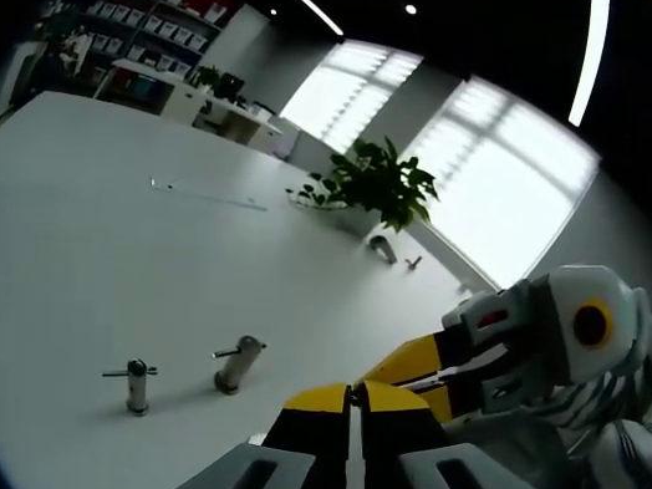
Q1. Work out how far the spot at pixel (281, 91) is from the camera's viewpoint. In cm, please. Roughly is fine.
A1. 413cm

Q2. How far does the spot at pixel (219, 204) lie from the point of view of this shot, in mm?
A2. 508mm

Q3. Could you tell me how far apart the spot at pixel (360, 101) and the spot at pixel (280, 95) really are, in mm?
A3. 1744mm

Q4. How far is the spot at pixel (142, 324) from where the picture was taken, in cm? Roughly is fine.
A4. 20cm

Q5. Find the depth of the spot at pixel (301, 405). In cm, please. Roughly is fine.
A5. 9cm

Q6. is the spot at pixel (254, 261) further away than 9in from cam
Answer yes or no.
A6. yes

